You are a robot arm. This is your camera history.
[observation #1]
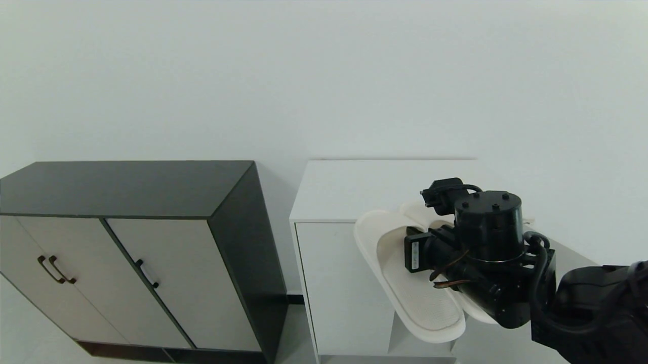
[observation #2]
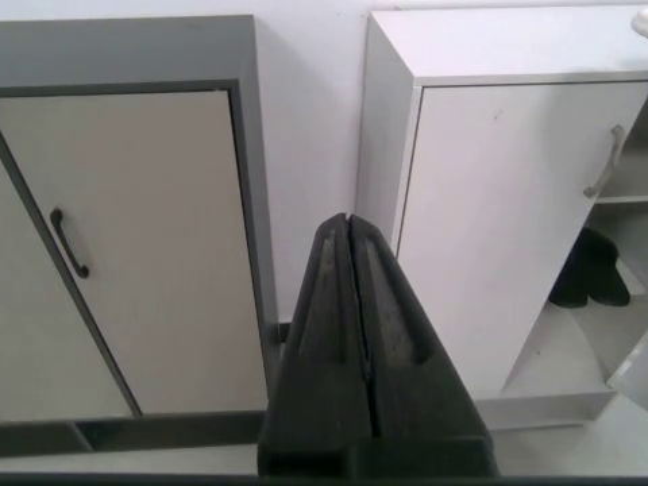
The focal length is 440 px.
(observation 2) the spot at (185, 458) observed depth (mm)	955
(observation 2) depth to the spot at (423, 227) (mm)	643
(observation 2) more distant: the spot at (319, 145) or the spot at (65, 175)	spot at (319, 145)
